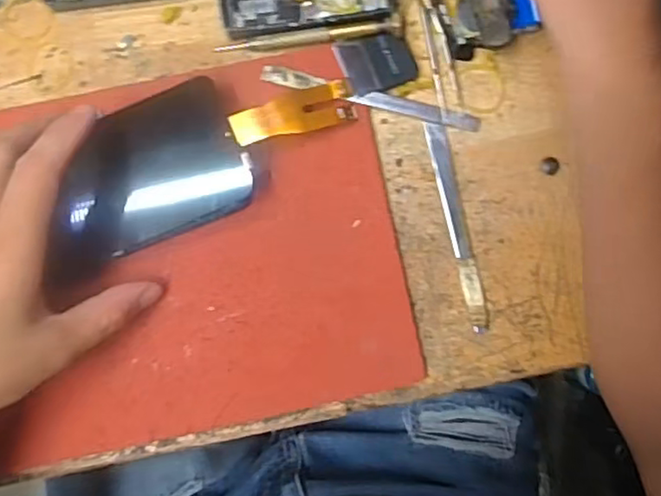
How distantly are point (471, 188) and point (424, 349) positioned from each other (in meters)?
0.10

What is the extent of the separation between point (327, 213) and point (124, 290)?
119 millimetres

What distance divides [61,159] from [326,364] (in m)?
0.18

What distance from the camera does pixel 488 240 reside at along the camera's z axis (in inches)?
14.62

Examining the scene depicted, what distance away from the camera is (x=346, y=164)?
37.2cm

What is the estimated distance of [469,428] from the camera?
1.710ft

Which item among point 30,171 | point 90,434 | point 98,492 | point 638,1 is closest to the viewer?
point 638,1

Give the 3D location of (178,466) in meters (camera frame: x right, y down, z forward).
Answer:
(-0.115, 0.166, 0.491)

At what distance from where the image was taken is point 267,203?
37.1 cm

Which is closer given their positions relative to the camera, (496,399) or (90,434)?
(90,434)

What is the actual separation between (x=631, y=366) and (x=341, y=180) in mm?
183

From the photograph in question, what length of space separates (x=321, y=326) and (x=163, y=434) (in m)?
0.11

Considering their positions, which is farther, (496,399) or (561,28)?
(496,399)

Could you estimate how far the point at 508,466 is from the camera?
1.717 feet

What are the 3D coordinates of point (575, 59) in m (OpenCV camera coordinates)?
(0.103, -0.079, 0.263)

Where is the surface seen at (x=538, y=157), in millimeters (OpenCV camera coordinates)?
(123, -54, 372)

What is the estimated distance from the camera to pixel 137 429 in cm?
36.3

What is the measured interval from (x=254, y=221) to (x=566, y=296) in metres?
0.19

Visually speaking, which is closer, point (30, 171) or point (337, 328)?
point (30, 171)

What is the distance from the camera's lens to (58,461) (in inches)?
14.22

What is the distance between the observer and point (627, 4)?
24.5 centimetres

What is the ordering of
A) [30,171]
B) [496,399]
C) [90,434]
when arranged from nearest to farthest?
[30,171] → [90,434] → [496,399]

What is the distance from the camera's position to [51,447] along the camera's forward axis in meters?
0.36
